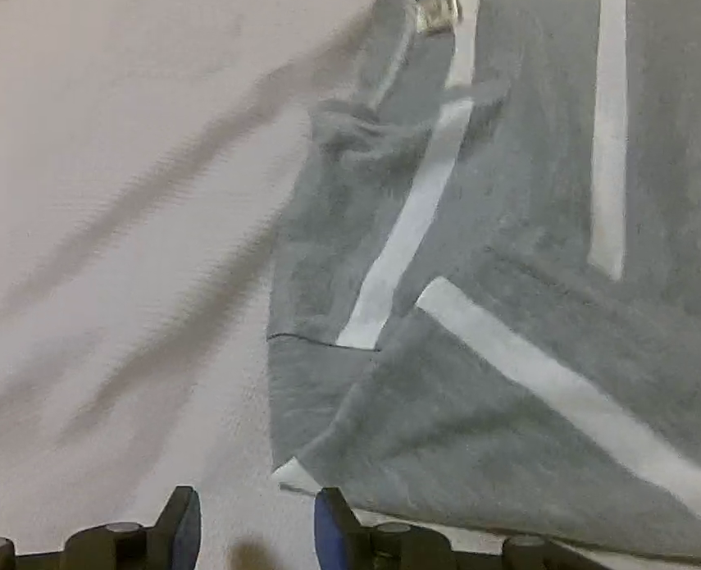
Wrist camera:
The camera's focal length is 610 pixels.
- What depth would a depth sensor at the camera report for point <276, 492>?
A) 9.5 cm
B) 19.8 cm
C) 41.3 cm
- B
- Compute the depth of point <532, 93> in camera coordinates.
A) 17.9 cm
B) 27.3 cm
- B
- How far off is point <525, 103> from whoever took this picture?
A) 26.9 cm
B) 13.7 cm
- A
